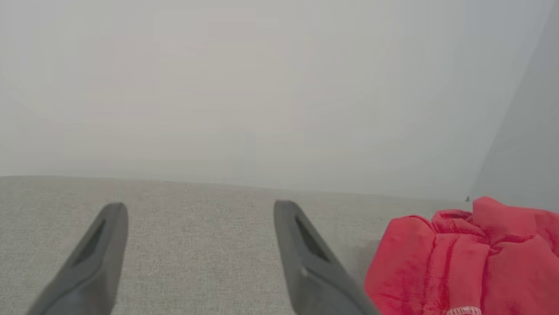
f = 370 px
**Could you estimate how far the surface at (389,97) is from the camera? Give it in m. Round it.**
Its depth is about 0.75 m.

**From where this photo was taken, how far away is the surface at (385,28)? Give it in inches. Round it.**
Around 27 in.

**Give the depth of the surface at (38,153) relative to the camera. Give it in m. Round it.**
0.62 m.

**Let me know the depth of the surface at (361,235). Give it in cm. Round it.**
The surface at (361,235) sits about 44 cm away.

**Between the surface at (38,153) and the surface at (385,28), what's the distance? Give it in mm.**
My estimate is 661 mm.

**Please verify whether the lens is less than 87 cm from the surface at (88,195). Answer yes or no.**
Yes

